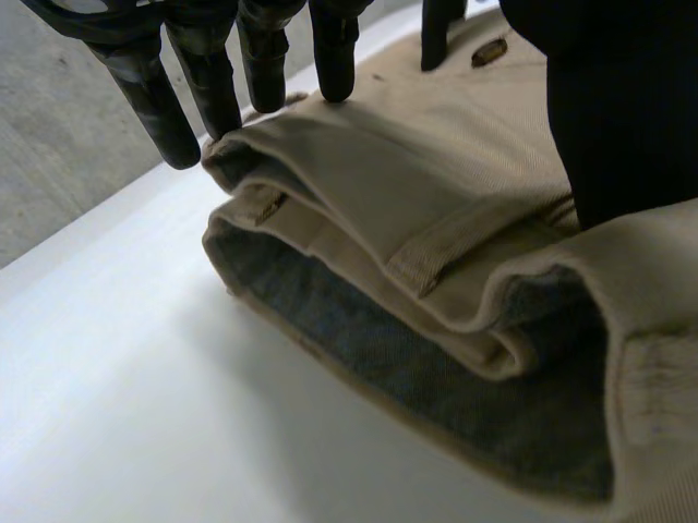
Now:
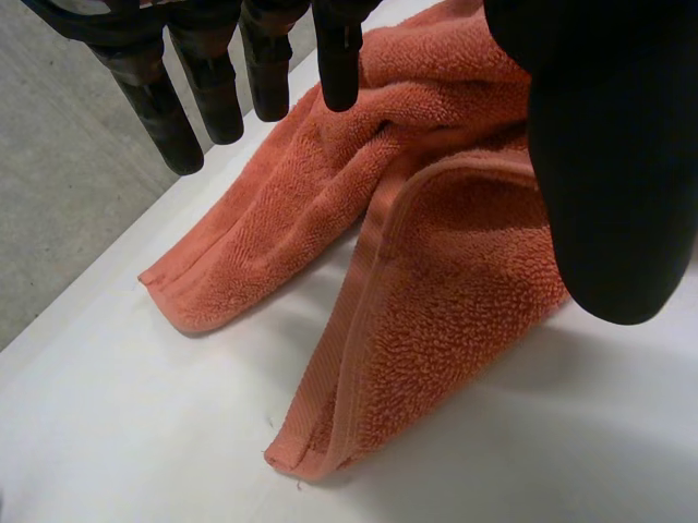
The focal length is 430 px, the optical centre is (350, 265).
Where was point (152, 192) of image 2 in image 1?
[66, 212]
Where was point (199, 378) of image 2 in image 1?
out of view
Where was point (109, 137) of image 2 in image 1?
[19, 143]
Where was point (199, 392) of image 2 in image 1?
out of view
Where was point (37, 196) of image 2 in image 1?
out of view
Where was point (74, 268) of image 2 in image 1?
out of view
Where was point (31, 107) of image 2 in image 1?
out of view
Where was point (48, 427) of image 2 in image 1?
out of view
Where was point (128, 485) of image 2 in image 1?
out of view
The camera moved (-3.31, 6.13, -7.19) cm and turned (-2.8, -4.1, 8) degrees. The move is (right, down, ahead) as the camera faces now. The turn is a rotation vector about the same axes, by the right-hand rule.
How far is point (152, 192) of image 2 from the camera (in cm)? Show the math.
Match in image 1: (66, 212)
Lens distortion: small
With the camera's turn undone = (66, 212) rotated by (2.8, 4.1, -8) degrees = (101, 230)
Disparity in x = 101 − 152 = -51 px
Pixels from centre = 101 − 350 = -249 px
Depth = (focal length × move right − pixels from centre × move ahead) ÷ disparity = (430 × (-3.31) − (-249) × (-7.19)) ÷ (-51) = (-1423.3 − 1790.31) ÷ (-51) = -3213.61 ÷ (-51) = 63.0 cm
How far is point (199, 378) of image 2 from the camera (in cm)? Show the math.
Match in image 1: out of view, so can't triangulate
Depth ≈ 24.2 cm
